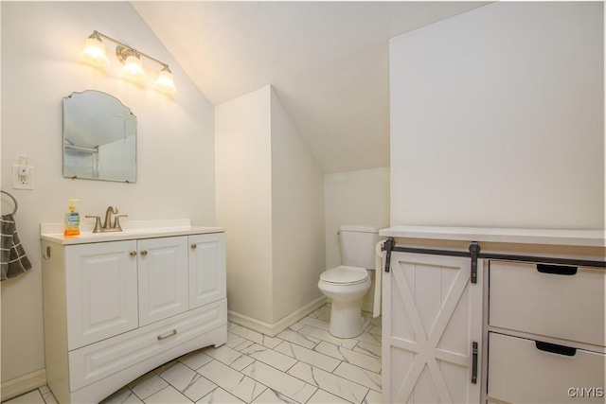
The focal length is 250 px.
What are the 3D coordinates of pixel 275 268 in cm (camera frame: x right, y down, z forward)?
(-22, 52, 193)

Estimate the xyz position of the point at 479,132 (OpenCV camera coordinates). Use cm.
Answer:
(91, -35, 126)

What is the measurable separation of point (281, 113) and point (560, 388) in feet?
6.89

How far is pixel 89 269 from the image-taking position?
1171mm

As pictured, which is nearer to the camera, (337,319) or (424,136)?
(424,136)

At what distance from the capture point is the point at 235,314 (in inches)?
84.3

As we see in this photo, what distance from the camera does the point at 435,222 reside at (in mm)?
1349

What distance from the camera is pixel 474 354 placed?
3.09 ft

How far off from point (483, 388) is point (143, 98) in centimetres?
252

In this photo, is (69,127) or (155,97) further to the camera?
(155,97)

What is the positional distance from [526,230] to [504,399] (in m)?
0.68

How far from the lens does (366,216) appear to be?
2357 millimetres

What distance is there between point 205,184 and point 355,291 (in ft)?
5.08

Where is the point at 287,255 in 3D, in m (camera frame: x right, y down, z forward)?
(-0.13, 0.45, 2.07)

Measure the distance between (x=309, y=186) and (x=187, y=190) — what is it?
1073 mm

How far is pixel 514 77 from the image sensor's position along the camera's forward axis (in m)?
1.19

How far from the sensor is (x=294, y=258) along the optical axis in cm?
214

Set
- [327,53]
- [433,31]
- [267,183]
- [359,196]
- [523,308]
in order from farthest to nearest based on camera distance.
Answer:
1. [359,196]
2. [267,183]
3. [327,53]
4. [433,31]
5. [523,308]

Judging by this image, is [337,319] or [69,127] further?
[337,319]

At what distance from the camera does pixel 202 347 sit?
1626 millimetres

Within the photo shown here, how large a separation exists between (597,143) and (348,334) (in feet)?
5.70

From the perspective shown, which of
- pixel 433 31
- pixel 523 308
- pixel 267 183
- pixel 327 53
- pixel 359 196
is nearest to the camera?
pixel 523 308

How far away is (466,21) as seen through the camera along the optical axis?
1.28m
